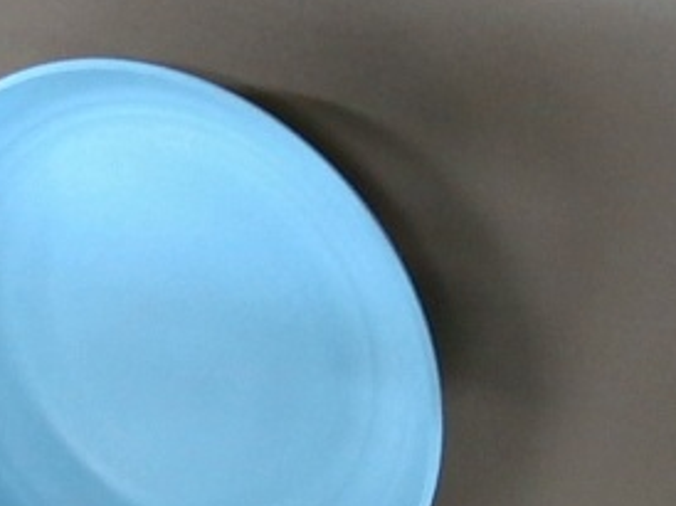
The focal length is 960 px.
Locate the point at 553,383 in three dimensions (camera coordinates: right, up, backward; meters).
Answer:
(0.062, -0.038, -0.280)

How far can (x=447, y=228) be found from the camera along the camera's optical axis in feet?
0.919

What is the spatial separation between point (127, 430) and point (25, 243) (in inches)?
2.93

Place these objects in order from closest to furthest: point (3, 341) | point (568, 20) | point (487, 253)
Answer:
point (568, 20) < point (487, 253) < point (3, 341)

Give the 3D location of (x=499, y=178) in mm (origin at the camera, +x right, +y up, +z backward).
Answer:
(45, 21, -272)

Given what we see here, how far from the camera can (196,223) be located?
0.302 m

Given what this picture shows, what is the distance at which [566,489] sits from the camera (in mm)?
286

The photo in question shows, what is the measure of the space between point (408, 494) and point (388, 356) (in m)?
0.041

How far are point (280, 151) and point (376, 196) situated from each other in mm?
32

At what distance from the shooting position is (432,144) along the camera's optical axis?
0.276 metres

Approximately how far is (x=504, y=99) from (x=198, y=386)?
0.136 metres

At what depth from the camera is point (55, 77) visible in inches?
10.96

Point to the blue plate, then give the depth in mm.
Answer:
[161,356], 319 mm

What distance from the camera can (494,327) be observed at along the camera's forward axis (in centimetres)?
28.2

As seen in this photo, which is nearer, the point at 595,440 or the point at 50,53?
the point at 595,440

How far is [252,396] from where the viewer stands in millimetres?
312

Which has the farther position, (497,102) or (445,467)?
(445,467)

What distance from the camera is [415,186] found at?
281 millimetres
